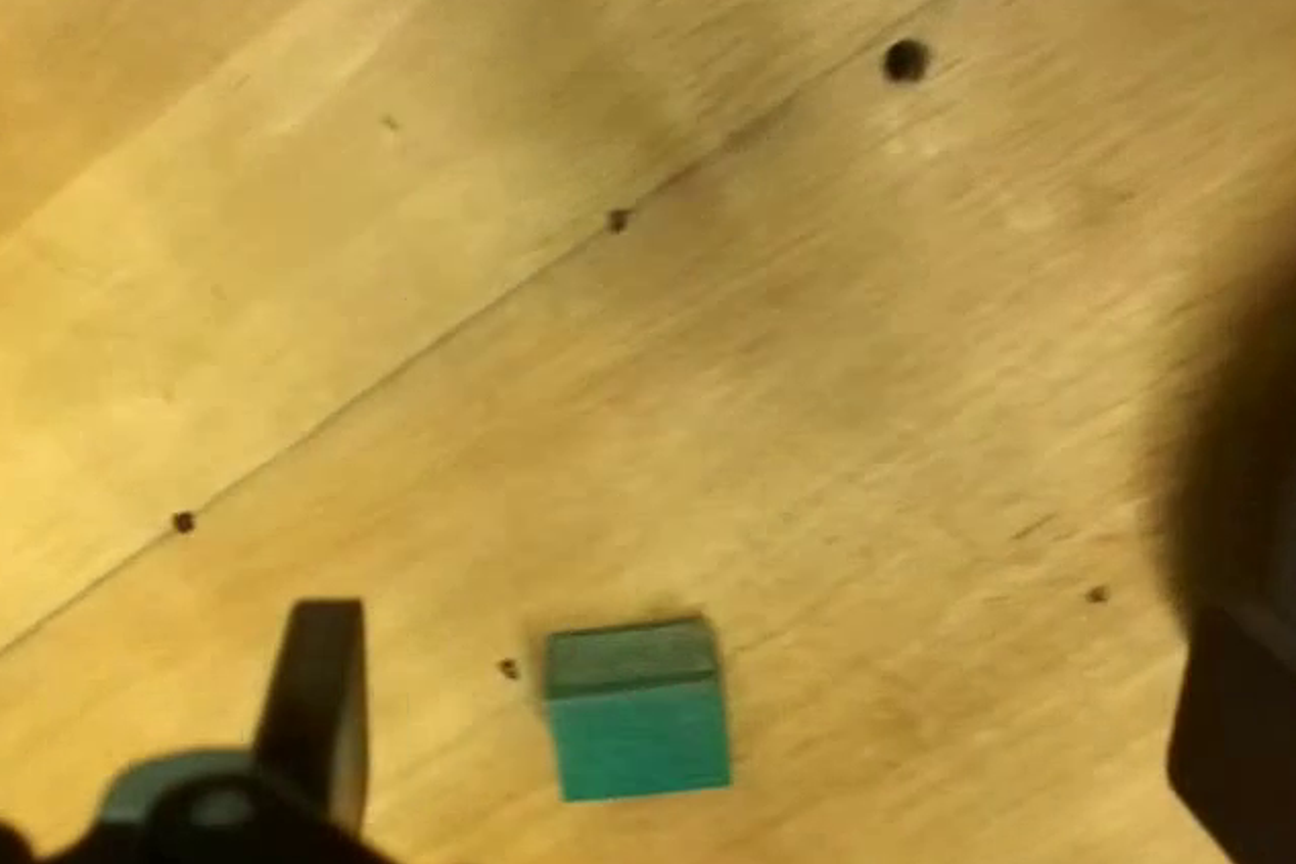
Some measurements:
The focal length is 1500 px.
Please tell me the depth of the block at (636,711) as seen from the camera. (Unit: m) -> The block at (636,711) is at a depth of 0.363 meters.
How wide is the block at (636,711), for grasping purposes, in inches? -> To grasp the block at (636,711), the gripper must open about 1.7 inches.
